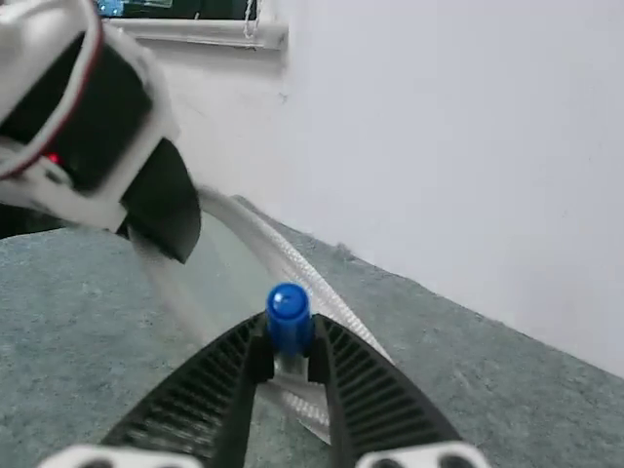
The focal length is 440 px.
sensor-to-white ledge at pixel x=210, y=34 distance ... 25.5 inches
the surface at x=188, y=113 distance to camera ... 29.2 inches
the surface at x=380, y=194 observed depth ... 19.5 inches
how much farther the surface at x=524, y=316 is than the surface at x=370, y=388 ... 12.4 inches
